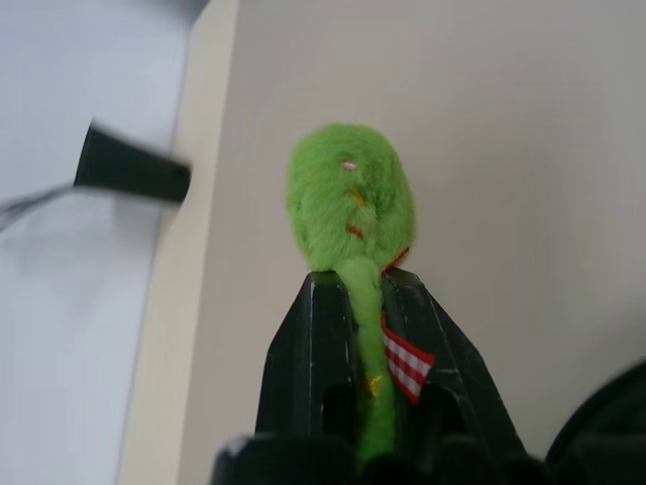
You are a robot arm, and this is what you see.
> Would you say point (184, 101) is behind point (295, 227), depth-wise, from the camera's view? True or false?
true
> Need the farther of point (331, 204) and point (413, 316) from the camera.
point (331, 204)
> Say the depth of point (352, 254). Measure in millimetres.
89
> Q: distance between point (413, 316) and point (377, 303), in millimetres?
10
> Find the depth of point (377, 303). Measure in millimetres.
80
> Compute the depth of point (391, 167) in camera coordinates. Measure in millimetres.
99
